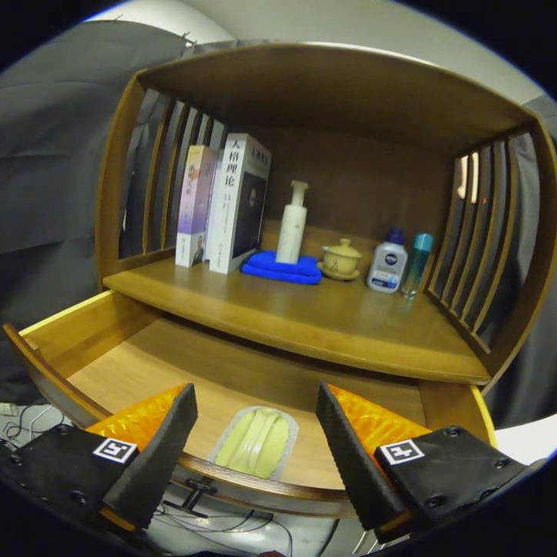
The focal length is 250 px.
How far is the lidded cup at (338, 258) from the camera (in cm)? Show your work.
Actual span ≈ 7.1 cm
Endpoints: (322, 256), (360, 261)
Span in pixels = sqrt((360 - 322)^2 + (261 - 256)^2) = 38 px
Depth = focal length * actual span / span in pixels = 250 * 7.1 / 38 = 46.7 cm
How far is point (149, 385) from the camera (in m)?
0.276
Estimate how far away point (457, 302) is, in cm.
33.6
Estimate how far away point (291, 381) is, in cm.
32.5
